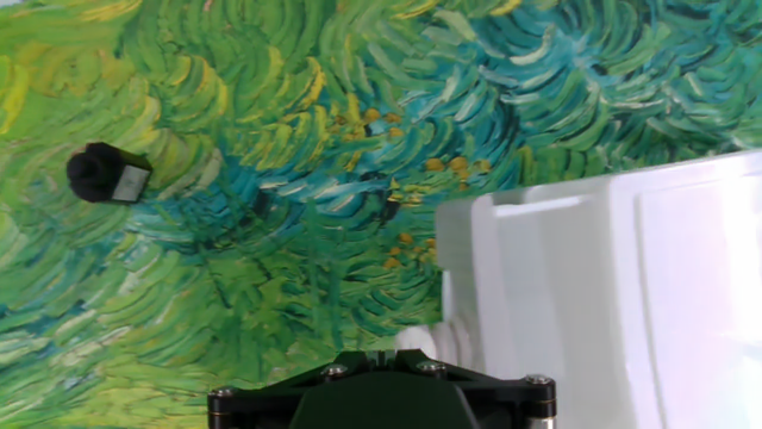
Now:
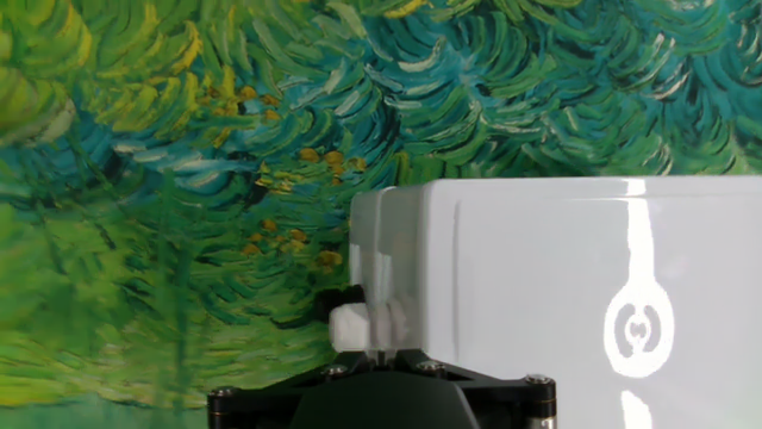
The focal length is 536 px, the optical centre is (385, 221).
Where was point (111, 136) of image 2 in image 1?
[256, 175]
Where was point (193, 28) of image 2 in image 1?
[315, 62]
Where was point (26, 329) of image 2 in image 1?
[206, 362]
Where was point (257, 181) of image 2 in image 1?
[389, 198]
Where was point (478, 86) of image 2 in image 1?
[593, 67]
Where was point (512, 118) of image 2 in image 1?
[633, 93]
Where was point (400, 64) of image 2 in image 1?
[512, 59]
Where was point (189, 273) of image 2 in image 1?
[340, 292]
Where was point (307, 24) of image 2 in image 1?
[418, 38]
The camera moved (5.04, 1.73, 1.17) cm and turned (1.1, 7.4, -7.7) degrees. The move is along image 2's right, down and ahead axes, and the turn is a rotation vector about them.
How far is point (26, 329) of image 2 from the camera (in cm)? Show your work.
In image 1: (206, 362)
Lens distortion: small
Corrected for the turn = (206, 362) rotated by (-1.1, -7.4, 7.7) degrees = (105, 350)
Parallax in x = 105 - 26 = 79 px
Pixels from centre = 105 - 385 = -280 px
Depth = (focal length * move right - pixels from centre * move ahead) / parallax = (536 * 5.04 - (-280) * 1.17) / 79 = (2701.44 - (-327.6)) / 79 = 3029.04 / 79 = 38.3 cm
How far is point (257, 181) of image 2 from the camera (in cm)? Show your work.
In image 1: (389, 198)
Lens distortion: small
Corrected for the turn = (389, 198) rotated by (-1.1, -7.4, 7.7) degrees = (322, 204)
Parallax in x = 322 - 257 = 65 px
Pixels from centre = 322 - 385 = -63 px
Depth = (focal length * move right - pixels from centre * move ahead) / parallax = (536 * 5.04 - (-63) * 1.17) / 65 = (2701.44 - (-73.71)) / 65 = 2775.15 / 65 = 42.7 cm
